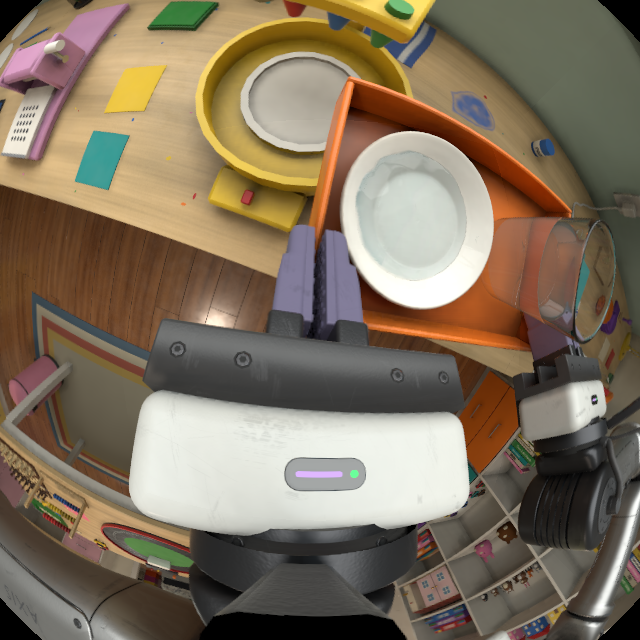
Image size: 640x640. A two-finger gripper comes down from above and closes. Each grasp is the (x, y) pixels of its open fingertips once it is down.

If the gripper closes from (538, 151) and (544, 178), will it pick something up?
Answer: No

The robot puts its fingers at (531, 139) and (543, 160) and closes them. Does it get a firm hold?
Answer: Yes

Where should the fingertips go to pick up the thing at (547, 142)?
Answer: [[534, 135], [542, 161]]

